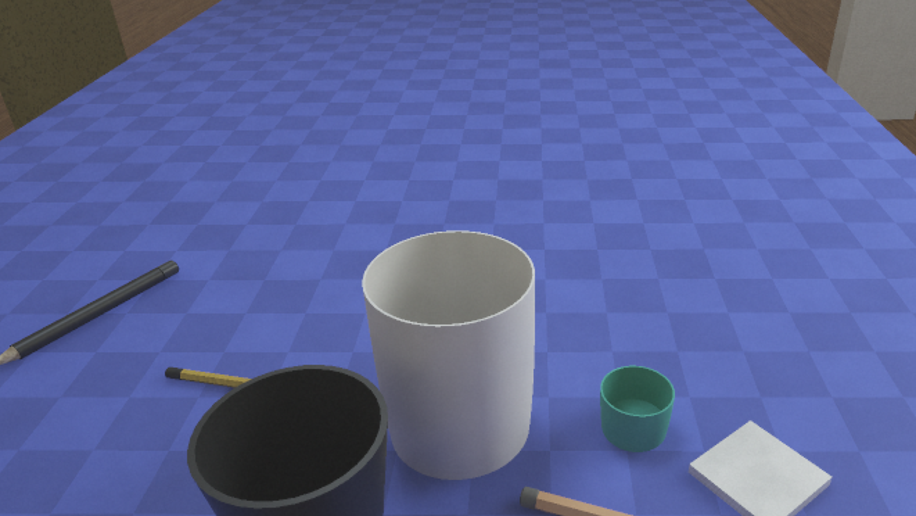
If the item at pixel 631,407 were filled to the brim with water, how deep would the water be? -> about 24 millimeters
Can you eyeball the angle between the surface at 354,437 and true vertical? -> about 8 degrees
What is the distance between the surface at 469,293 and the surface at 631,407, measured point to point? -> about 117 millimeters
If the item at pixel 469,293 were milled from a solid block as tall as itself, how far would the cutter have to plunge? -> about 99 millimeters
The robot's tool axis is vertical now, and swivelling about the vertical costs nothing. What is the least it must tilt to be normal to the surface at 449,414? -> about 89 degrees
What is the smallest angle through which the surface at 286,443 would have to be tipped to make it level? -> about 82 degrees
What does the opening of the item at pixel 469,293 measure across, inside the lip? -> about 85 millimeters
